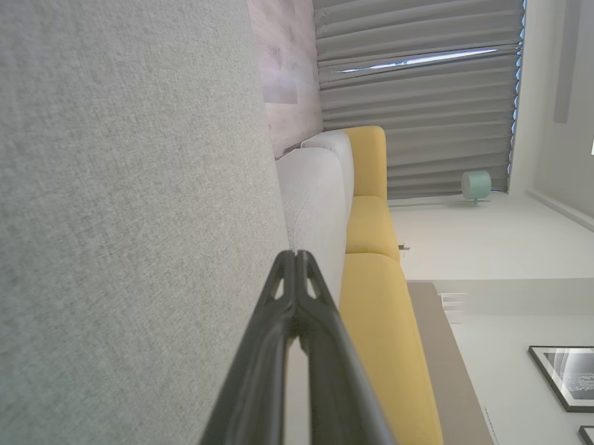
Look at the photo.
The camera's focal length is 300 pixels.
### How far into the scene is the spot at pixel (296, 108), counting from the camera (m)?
2.19 m

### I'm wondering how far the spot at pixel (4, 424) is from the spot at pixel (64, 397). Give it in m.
0.02 m

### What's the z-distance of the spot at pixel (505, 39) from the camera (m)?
3.01 m

